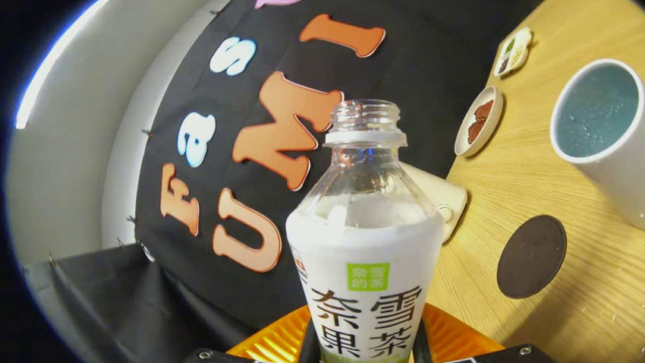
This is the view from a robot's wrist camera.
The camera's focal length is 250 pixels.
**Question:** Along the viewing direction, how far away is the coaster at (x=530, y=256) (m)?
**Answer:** 0.156 m

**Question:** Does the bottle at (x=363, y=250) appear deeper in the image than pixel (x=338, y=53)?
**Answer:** nope

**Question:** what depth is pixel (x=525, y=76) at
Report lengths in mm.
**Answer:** 329 mm

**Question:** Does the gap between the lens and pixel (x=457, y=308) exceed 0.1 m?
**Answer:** yep

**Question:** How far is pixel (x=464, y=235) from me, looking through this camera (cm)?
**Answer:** 32.5 cm

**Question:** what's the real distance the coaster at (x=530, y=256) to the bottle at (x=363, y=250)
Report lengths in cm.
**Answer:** 20.1 cm

